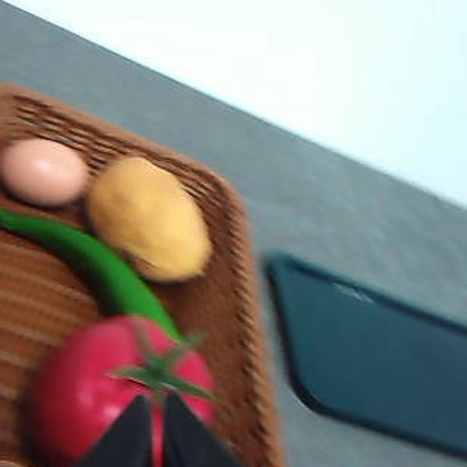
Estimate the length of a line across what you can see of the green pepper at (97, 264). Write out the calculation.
True size: about 2.6 cm
Edge pixels: (84, 282), (110, 249)
Size in pixels = sqrt((110 - 84)^2 + (282 - 249)^2) = 42 px
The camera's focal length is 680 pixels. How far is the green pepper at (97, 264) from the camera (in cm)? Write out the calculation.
Distance from the camera = focal length * true size / size in pixels = 680 * 2.6 / 42 = 42.1 cm
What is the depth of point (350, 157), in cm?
84.4
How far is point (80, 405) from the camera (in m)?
0.278
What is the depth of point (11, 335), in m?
0.369
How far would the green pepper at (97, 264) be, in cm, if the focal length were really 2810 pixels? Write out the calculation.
Distance from the camera = focal length * true size / size in pixels = 2810 * 2.6 / 42 = 174.0 cm
